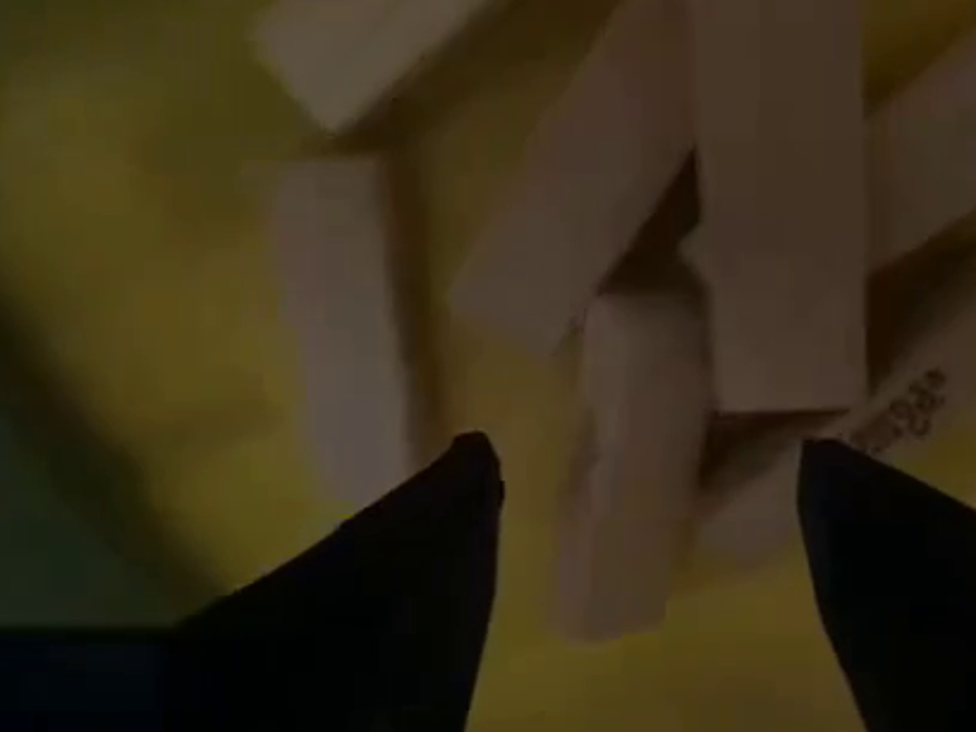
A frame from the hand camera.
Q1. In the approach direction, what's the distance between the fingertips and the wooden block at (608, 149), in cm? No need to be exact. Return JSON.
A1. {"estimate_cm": 4}

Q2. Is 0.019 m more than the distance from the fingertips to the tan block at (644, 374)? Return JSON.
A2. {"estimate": false}

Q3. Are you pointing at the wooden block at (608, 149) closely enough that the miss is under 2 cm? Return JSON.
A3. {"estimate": false}

